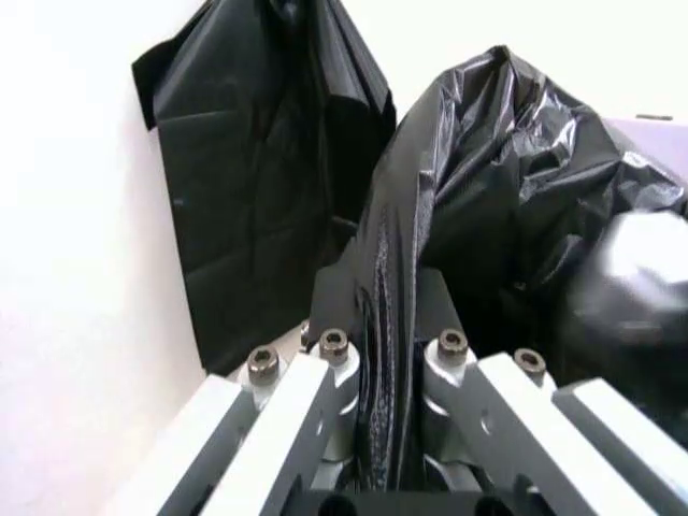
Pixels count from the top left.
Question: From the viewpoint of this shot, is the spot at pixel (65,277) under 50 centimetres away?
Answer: Yep.

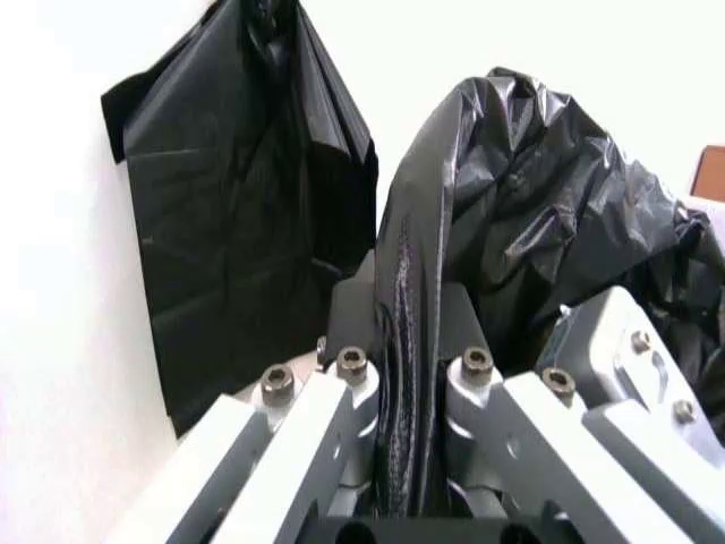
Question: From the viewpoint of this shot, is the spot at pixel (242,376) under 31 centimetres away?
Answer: Nope.

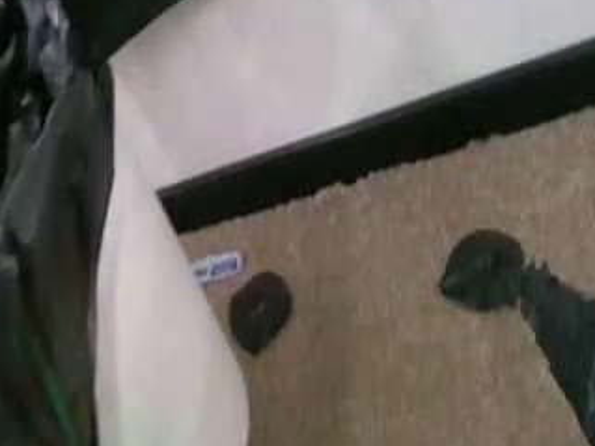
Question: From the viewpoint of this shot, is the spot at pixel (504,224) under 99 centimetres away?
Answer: Yep.

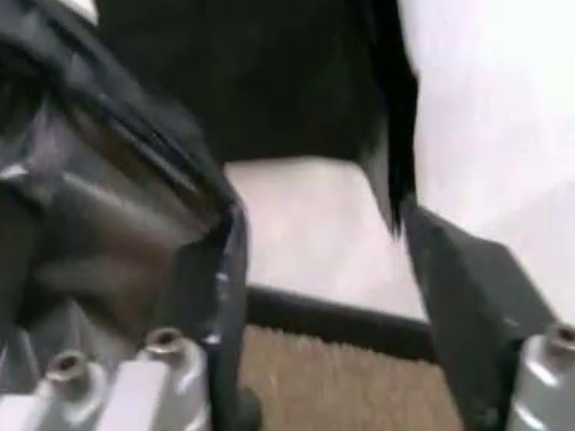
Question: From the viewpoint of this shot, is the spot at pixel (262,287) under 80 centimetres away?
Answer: Yep.

